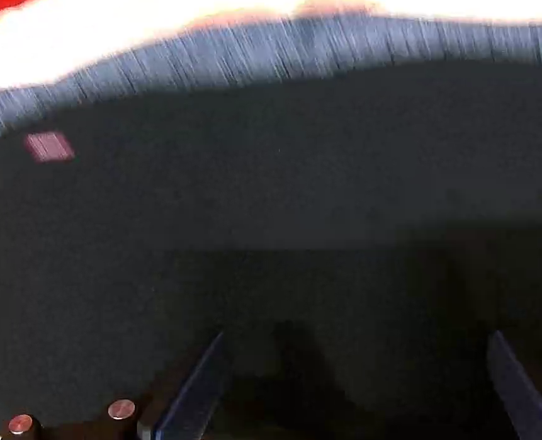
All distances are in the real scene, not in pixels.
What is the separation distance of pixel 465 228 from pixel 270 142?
86 millimetres

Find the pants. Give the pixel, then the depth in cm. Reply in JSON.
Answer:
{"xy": [355, 206], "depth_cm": 14.5}

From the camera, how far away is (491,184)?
0.137 metres

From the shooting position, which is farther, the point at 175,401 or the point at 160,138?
the point at 160,138

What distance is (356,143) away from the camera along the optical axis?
0.501 ft

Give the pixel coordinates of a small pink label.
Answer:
(50, 147)

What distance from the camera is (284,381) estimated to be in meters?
0.130

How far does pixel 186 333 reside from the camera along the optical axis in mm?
144

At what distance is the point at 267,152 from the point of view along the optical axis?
0.159 meters

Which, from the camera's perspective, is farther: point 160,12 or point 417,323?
point 160,12

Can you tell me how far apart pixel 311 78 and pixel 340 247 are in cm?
7.9

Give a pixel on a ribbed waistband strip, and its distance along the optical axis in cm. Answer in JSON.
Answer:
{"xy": [355, 48], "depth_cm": 16.6}

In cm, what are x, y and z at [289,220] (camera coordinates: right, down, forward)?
(0.7, 0.0, 14.8)

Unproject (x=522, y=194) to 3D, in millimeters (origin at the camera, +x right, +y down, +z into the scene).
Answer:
(101, -11, 133)

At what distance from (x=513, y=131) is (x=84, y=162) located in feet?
0.661

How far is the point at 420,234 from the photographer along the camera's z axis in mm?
137

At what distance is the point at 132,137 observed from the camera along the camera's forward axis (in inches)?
6.86

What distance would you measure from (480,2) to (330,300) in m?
0.193

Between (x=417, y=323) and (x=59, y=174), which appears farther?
(x=59, y=174)

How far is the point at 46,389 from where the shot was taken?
14.7 cm
